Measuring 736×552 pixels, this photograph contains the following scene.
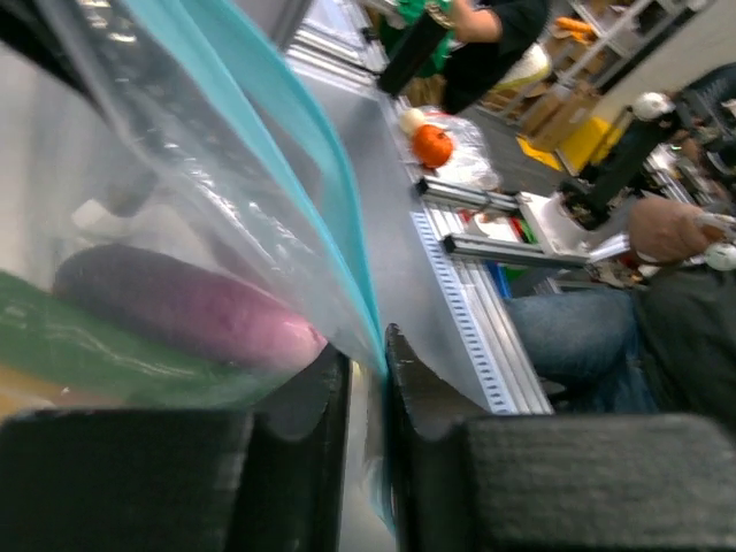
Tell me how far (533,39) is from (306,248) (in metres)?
1.92

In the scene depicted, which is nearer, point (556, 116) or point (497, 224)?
point (497, 224)

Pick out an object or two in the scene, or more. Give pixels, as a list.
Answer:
- purple eggplant [183, 311]
- teal zipper [288, 150]

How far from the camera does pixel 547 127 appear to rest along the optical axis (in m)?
3.74

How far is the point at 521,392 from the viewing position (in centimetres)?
62.2

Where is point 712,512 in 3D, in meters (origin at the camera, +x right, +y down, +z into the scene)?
(0.023, 0.016, 0.030)

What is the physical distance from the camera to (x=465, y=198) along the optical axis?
80.5 cm

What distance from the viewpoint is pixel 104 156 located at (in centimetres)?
45.6

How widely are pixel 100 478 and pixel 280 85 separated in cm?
10.0

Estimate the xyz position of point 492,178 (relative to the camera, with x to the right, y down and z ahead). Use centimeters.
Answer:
(28.6, -23.9, 106.2)

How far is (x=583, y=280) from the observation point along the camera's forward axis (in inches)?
106.77

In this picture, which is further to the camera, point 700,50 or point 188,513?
point 700,50

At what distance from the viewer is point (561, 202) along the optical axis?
2.783 ft

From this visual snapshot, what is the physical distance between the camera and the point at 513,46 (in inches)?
64.68

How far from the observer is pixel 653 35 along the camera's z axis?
127.21 inches

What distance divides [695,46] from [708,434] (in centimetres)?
431.7

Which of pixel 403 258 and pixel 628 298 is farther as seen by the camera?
pixel 628 298

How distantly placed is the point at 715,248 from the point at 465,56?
4.185ft
